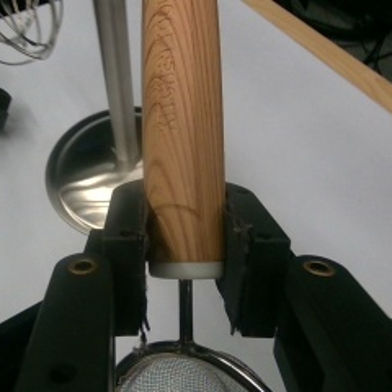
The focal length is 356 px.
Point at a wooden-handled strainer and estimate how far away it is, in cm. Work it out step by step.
Pixel: (183, 139)
Endpoints: (143, 140), (222, 140)
Apparent size = 222 - 143 = 79 px
Real size ~ 2.2 cm
Depth = focal length * real size / apparent size = 356 * 2.2 / 79 = 9.9 cm
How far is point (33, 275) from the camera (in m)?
0.27
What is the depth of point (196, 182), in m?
0.09
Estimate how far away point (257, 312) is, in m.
0.08
